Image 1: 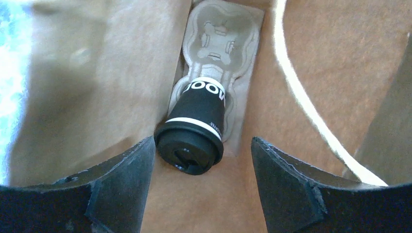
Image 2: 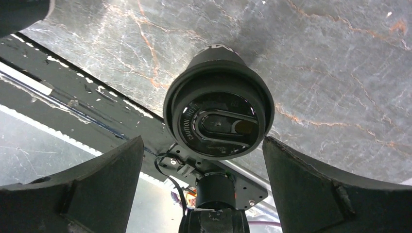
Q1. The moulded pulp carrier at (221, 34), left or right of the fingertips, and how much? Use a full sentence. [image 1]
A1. To line the gripper up with the moulded pulp carrier at (221, 34), it needs to move 2.6 centimetres to the right.

